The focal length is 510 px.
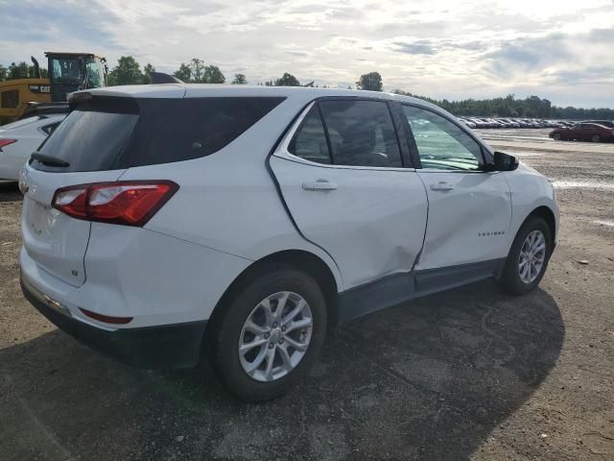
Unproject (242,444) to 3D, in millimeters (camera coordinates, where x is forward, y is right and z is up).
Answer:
(2580, -330, -1088)

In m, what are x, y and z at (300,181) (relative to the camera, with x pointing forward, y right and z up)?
(2.82, -0.03, 0.27)

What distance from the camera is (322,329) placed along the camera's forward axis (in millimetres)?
3076

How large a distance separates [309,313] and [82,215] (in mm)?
1351

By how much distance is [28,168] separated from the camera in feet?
9.77

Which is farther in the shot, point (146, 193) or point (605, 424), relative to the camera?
point (605, 424)

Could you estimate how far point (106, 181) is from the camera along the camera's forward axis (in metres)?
2.36

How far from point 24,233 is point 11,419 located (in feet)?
3.39

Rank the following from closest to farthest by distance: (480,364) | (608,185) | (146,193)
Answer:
(146,193) < (480,364) < (608,185)

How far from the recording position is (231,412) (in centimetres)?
284

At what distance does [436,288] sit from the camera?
12.5 feet

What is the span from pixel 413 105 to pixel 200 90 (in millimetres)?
1712

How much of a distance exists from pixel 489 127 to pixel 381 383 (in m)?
72.5

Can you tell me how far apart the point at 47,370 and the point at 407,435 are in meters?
2.25

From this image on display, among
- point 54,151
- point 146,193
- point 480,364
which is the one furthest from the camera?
point 480,364

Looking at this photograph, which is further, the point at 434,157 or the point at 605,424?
the point at 434,157

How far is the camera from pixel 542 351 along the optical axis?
3.73m

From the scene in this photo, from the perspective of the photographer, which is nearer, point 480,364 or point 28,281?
point 28,281

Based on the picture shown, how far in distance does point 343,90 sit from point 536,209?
241 cm

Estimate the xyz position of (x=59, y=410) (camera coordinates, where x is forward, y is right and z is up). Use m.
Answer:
(2.80, -1.37, -1.00)

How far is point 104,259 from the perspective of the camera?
2322mm

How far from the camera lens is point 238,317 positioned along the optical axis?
2619 millimetres

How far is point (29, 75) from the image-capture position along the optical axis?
5344 cm
